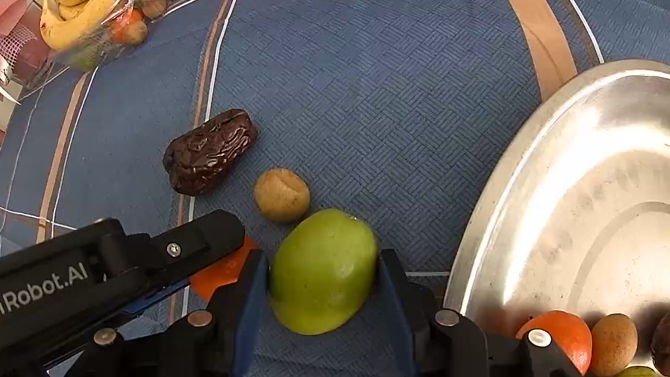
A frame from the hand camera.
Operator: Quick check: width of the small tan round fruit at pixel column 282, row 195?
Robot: about 0.026 m
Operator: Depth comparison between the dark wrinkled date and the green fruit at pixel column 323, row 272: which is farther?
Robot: the dark wrinkled date
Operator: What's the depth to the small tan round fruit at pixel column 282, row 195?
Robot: about 0.138 m
